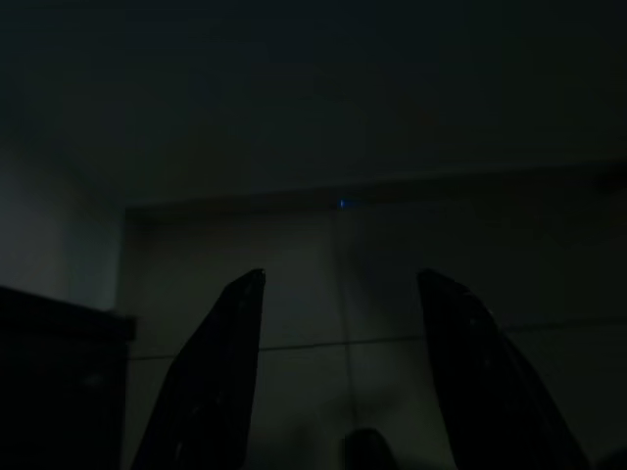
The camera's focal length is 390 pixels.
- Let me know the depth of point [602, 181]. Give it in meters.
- Approximately 0.844 m.
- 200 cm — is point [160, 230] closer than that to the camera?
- Yes.
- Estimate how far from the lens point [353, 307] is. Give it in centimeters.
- Approximately 72.8 cm.
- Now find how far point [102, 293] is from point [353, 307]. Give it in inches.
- Approximately 17.9 in.
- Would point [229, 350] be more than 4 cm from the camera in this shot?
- Yes.
